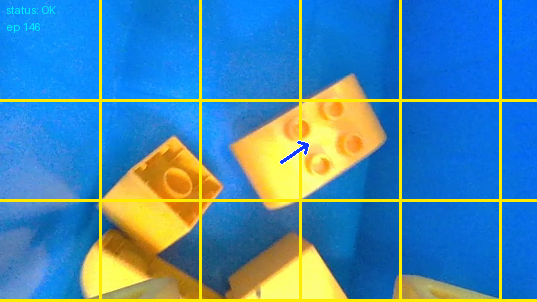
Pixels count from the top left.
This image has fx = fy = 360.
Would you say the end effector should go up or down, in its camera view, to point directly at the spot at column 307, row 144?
up
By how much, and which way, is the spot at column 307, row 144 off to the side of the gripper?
right 1cm
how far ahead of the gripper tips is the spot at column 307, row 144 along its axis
approx. 6cm
